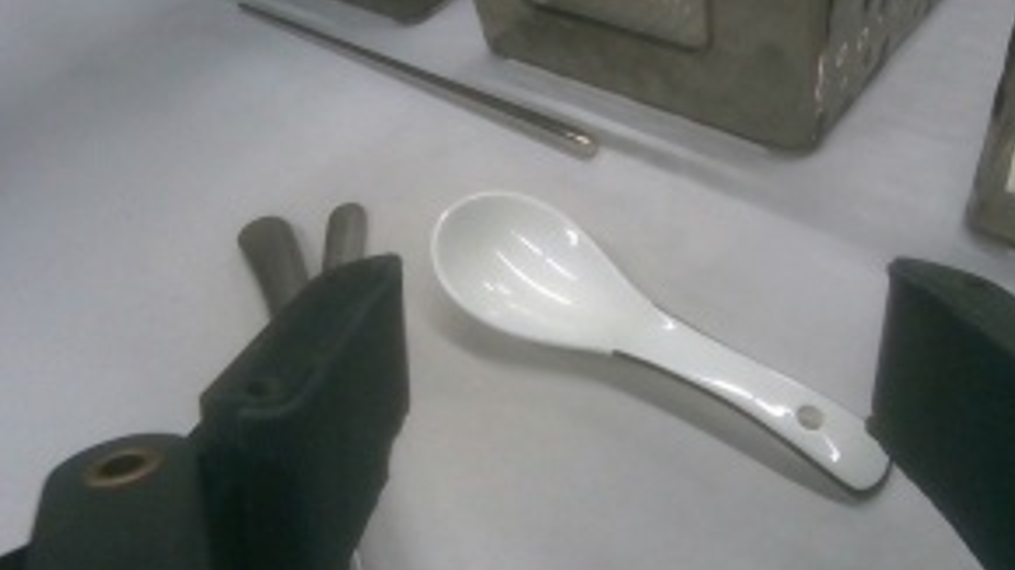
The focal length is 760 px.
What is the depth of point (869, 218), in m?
0.228
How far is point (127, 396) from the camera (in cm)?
22.8
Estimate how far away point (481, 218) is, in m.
0.227
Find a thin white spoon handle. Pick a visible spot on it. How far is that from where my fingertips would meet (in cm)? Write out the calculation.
Where the fingertips would meet: pixel (633, 296), depth ≈ 11.2 cm
Thin white spoon handle: pixel (803, 417), depth ≈ 18.3 cm
Ahead = object depth - fingertip depth = 18.3 - 11.2 = 7.1 cm
Right of the fingertips ≈ 4.7 cm
Down from the fingertips ≈ 3.3 cm
Straight-line distance = √(ahead² + right² + down²) = √(7.1² + 4.7² + 3.3²) = 9.1 cm
